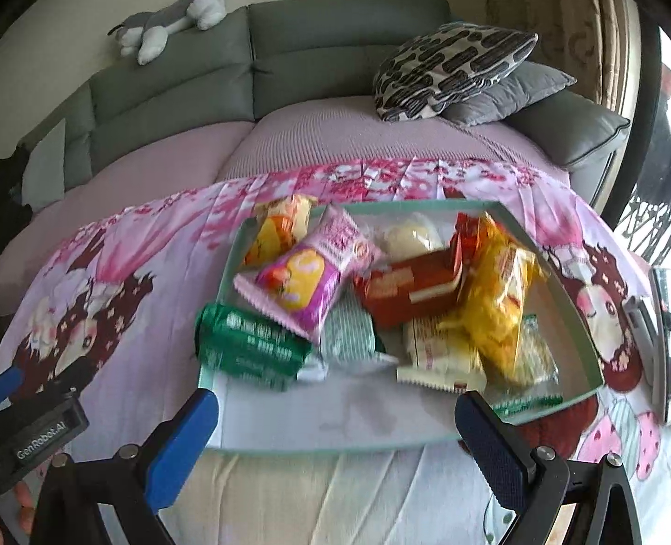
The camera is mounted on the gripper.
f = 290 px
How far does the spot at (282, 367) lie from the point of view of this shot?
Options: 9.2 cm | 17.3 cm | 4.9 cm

17.3 cm

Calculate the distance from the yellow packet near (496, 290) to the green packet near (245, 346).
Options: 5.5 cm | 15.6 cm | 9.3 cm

15.6 cm

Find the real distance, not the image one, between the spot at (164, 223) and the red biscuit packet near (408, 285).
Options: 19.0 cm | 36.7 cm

36.7 cm

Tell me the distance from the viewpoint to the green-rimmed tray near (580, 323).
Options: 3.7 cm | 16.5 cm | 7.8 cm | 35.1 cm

16.5 cm

